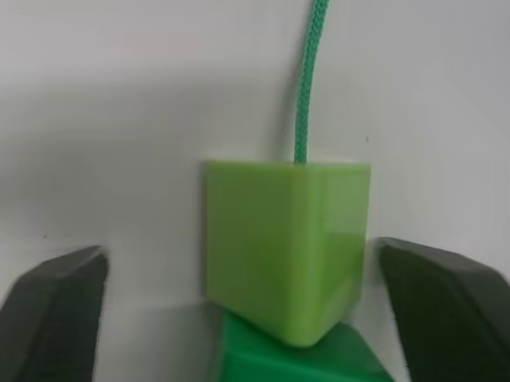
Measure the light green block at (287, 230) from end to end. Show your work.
Real size: about 3.1 cm
Opposite edges: (286, 342), (288, 162)
Apparent size = sqrt((288 - 286)^2 + (342 - 162)^2) = 180 px
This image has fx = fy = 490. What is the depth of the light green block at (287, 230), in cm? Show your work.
Distance from the camera = focal length * real size / apparent size = 490 * 3.1 / 180 = 8.4 cm
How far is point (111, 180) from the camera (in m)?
0.107
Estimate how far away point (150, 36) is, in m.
0.103
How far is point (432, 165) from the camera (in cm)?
10.4
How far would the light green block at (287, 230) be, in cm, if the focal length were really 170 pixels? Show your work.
Distance from the camera = focal length * real size / apparent size = 170 * 3.1 / 180 = 2.9 cm
